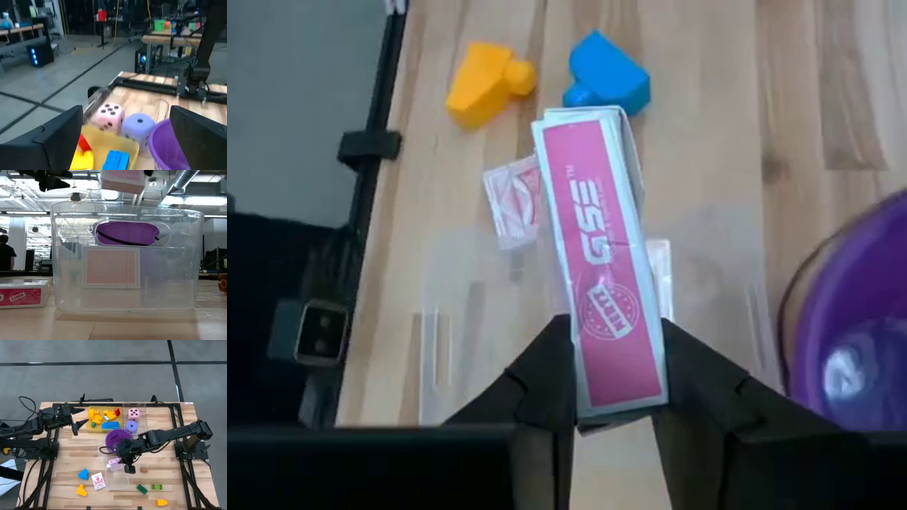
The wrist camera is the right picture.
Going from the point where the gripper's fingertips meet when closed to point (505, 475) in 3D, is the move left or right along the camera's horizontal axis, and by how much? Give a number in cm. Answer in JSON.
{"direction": "left", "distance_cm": 1.6}

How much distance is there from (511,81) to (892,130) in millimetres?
288

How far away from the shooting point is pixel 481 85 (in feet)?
1.223

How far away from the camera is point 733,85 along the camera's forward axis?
0.359m

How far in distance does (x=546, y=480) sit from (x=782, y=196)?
32.5cm

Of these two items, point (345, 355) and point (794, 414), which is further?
point (345, 355)

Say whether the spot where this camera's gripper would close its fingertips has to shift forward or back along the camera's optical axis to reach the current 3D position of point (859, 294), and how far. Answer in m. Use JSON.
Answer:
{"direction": "forward", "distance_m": 0.143}

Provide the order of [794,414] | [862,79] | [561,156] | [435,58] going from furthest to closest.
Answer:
[435,58] > [862,79] > [561,156] > [794,414]

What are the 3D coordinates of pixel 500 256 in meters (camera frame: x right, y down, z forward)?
(-0.053, 0.002, 0.364)

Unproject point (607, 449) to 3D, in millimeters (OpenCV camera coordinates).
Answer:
(27, 132, 312)

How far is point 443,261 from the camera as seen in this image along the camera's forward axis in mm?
374

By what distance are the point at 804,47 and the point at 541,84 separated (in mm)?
212

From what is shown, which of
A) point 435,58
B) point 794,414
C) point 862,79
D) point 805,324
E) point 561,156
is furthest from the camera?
point 435,58

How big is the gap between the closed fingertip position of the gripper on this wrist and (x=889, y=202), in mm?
146

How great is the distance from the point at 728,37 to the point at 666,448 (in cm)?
37.2

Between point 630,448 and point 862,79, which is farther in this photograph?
point 862,79

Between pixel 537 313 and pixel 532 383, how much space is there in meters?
0.276

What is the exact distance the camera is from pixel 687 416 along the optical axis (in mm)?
74

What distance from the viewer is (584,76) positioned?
13.93 inches

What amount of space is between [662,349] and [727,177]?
0.284 meters

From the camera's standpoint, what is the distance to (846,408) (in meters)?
0.283

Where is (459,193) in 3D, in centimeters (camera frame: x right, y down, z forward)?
(-8.9, -5.1, 38.6)

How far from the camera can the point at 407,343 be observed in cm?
36.3

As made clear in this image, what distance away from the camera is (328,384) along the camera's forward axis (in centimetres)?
36.6

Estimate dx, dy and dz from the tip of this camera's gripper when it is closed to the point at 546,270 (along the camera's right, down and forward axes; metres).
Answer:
(-0.027, -0.008, 0.244)

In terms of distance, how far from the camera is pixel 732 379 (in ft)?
0.239
